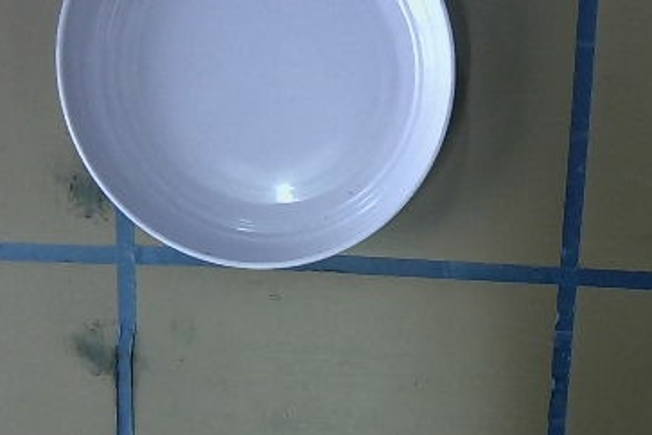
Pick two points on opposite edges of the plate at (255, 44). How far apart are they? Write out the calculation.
Physical size: about 19.7 cm
Edge pixels: (56, 62), (453, 62)
Size in the image = 453 - 56 = 397 px
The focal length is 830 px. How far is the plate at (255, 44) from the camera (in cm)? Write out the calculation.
Depth = focal length * physical size / size in the image = 830 * 19.7 / 397 = 41.2 cm
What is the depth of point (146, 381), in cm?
46.2
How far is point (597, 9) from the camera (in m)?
0.428
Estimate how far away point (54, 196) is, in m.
0.448
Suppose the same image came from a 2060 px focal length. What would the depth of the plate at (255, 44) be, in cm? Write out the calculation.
Depth = focal length * physical size / size in the image = 2060 * 19.7 / 397 = 102.2 cm
